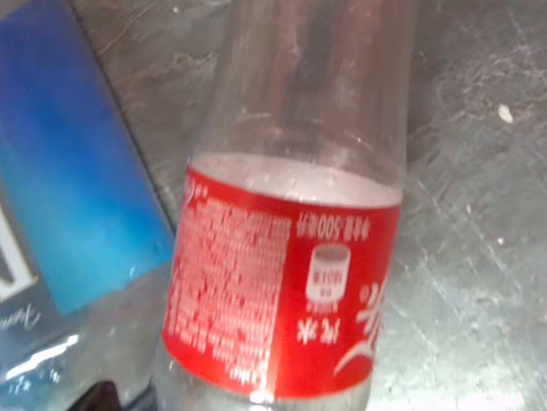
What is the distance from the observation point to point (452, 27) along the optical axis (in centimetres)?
17.2

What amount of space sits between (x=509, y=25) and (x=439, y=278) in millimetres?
84

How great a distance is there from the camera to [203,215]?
144mm

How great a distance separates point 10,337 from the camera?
15.3cm

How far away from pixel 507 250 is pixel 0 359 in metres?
0.150

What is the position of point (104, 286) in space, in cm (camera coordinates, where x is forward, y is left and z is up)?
(16.0, 4.4, -1.9)

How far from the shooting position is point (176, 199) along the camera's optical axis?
8.16 inches

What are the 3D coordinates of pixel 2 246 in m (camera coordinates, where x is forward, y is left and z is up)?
(0.150, 0.066, -0.008)

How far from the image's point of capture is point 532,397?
18.4 cm

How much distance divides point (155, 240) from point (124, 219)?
0.016m

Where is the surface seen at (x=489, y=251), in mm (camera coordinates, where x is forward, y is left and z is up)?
(180, -74, -14)

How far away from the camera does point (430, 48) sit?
0.573ft

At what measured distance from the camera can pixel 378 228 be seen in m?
0.139

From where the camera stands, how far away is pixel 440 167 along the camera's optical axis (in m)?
0.180

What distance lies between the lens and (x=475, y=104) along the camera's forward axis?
0.174m

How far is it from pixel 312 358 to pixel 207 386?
0.027 m
